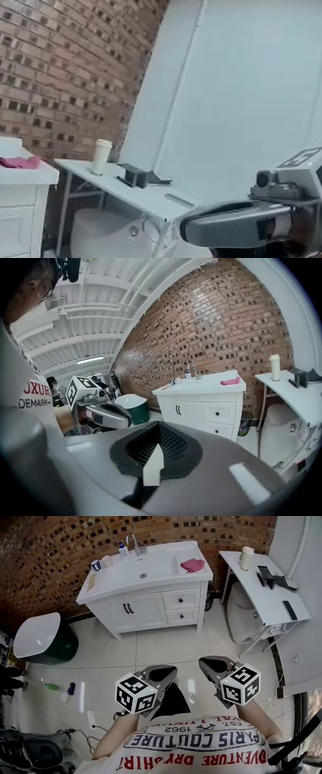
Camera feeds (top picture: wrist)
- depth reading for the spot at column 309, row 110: 4 feet
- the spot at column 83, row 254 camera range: 3 feet
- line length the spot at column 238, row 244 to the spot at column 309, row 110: 5 feet
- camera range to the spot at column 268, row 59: 5 feet
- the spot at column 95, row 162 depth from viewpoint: 3 feet
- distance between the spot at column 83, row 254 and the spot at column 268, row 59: 7 feet
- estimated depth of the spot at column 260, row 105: 5 feet
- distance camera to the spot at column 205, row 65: 6 feet
